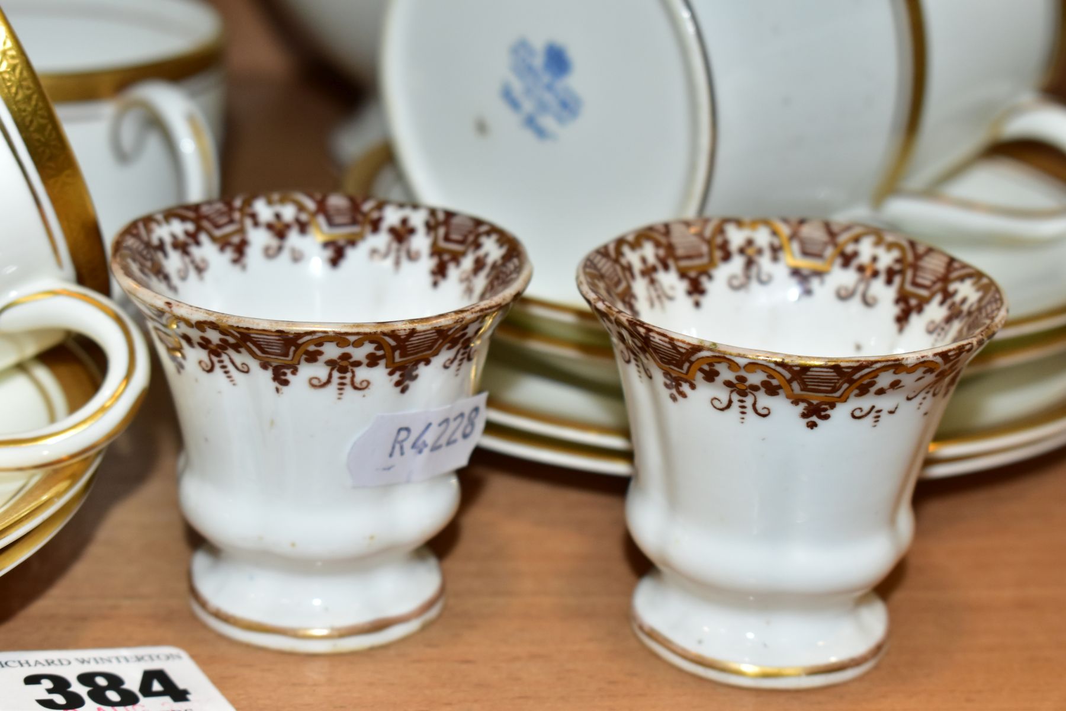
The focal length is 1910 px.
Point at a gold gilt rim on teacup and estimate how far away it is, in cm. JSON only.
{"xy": [772, 354], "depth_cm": 23.5}
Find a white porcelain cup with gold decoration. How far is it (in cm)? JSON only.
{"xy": [779, 429], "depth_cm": 24.2}
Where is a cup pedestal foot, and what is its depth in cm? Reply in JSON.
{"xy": [760, 636], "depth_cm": 26.0}
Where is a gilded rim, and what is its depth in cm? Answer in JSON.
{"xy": [281, 325], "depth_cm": 23.7}
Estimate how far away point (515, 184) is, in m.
0.317
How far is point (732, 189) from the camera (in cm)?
29.5
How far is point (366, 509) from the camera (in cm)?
25.7
